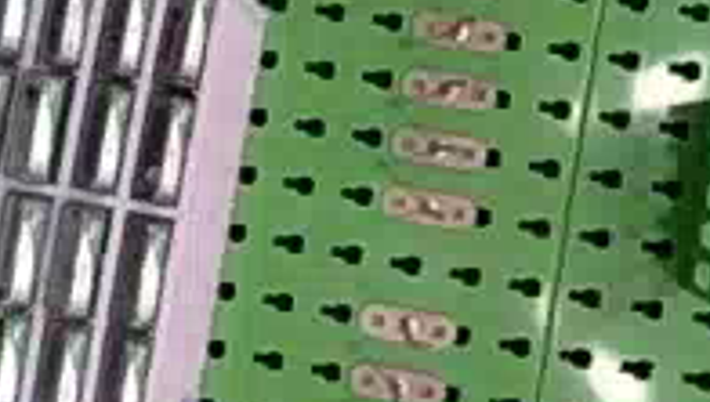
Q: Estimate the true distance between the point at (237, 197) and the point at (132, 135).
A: 16.7 centimeters
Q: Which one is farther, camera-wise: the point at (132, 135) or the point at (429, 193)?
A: The point at (429, 193)
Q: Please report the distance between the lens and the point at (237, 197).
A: 66.2 centimeters
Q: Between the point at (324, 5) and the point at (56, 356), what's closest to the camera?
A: The point at (56, 356)
